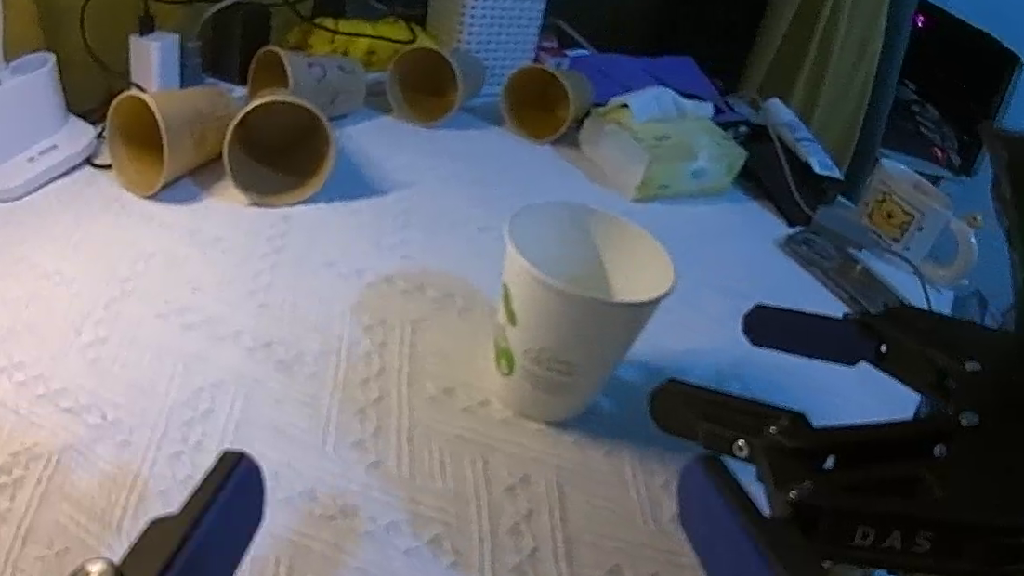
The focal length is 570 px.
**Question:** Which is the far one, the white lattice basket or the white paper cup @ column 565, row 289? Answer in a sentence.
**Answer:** For the white lattice basket versus the white paper cup @ column 565, row 289, the deeper object is the white lattice basket.

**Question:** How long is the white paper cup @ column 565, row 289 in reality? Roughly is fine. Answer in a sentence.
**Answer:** Lengthwise, the white paper cup @ column 565, row 289 comes in at around 94 millimeters.

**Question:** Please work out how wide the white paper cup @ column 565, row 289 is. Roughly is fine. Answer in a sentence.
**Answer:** The estimated width of the white paper cup @ column 565, row 289 is 59 millimeters.

